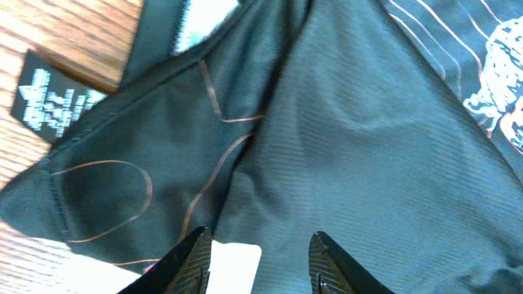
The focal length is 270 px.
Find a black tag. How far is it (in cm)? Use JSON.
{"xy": [53, 99], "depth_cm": 10.6}
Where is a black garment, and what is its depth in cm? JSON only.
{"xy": [365, 162], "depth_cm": 13.8}
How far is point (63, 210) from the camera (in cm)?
10.9
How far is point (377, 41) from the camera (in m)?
0.126
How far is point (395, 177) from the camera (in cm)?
14.3
